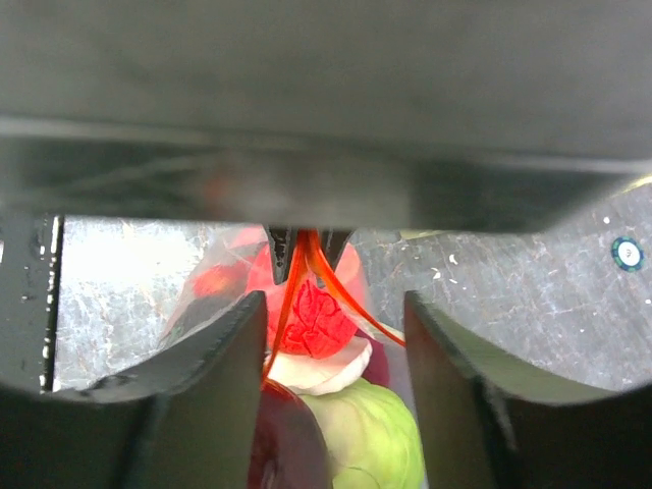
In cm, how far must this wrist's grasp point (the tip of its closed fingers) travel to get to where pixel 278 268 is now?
2.4

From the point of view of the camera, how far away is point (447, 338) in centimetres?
9.8

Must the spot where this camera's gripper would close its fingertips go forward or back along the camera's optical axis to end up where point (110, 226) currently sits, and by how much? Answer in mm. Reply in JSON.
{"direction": "forward", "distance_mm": 231}

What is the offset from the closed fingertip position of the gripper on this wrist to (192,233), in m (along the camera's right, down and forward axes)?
(-0.121, -0.027, 0.243)

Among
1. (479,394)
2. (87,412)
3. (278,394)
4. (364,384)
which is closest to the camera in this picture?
(87,412)

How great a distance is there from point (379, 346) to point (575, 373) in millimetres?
204

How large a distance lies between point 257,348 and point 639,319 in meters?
0.490

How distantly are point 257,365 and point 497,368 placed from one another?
2.62 inches

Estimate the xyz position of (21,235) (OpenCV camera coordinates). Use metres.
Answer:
(-0.247, -0.007, 0.364)

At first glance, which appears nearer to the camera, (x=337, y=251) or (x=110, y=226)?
(x=337, y=251)

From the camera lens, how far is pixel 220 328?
10.7cm

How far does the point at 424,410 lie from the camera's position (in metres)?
0.107

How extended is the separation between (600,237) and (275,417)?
443 millimetres

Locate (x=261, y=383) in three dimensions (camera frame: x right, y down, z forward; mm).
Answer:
(-19, 41, 131)

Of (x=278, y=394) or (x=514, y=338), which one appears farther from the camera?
(x=514, y=338)

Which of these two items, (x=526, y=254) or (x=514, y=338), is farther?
(x=526, y=254)

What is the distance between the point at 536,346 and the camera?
425 millimetres

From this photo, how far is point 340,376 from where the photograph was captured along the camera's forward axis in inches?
9.17

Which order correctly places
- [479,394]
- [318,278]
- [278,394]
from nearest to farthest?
[479,394] → [318,278] → [278,394]

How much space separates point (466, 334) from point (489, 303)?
1.158ft

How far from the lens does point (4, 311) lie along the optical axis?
34.6 centimetres

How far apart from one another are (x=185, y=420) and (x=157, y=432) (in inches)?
0.42

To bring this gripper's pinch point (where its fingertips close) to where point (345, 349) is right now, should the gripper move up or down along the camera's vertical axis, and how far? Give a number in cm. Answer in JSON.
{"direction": "down", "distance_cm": 3.9}

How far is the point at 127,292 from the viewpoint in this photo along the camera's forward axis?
1.208ft

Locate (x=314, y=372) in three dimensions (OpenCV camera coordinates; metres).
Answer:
(-0.006, 0.067, 0.229)

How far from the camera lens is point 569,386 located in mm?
70

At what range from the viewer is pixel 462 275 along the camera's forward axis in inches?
16.98
